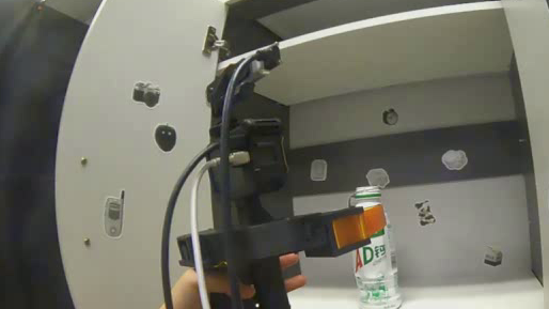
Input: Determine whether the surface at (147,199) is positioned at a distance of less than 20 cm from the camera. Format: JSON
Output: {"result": false}
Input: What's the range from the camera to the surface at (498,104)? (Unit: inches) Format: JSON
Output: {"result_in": 21.6}
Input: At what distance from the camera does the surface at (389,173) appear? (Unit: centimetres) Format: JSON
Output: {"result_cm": 66.1}
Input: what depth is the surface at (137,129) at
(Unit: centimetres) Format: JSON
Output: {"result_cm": 44.4}
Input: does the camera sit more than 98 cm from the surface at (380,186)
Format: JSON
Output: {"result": false}
